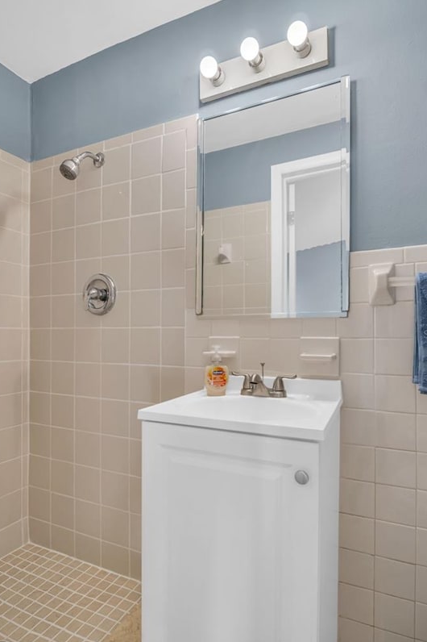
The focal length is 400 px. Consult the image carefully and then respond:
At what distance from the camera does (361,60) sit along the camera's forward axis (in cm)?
135

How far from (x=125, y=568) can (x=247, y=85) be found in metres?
2.02

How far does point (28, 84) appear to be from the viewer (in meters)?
2.06

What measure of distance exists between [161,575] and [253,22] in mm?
1909

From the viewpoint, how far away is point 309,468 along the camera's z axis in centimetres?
93

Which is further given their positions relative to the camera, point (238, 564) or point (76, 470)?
point (76, 470)

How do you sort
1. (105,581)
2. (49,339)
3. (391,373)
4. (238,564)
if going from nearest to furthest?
(238,564) < (391,373) < (105,581) < (49,339)

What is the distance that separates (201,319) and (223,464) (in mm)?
671

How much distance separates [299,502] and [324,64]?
140 cm

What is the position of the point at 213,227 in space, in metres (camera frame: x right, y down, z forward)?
(0.00, -0.36, 1.57)

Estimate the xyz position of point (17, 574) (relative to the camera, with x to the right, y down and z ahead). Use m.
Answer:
(-0.86, 1.11, 1.70)

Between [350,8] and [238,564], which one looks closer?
[238,564]

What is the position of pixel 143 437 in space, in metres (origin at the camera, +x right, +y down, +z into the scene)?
(-0.20, 0.33, 1.11)

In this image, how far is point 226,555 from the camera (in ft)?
3.32

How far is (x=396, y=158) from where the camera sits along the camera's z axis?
50.7 inches

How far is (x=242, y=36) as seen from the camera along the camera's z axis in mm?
1550

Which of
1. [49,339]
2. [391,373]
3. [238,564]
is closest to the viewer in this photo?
[238,564]

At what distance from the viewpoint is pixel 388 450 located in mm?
1261

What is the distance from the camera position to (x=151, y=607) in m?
1.11

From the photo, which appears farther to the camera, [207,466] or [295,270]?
[295,270]

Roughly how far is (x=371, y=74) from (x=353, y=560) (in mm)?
1606

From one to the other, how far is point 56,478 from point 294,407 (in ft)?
4.18

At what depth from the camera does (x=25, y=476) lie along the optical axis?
1974 mm
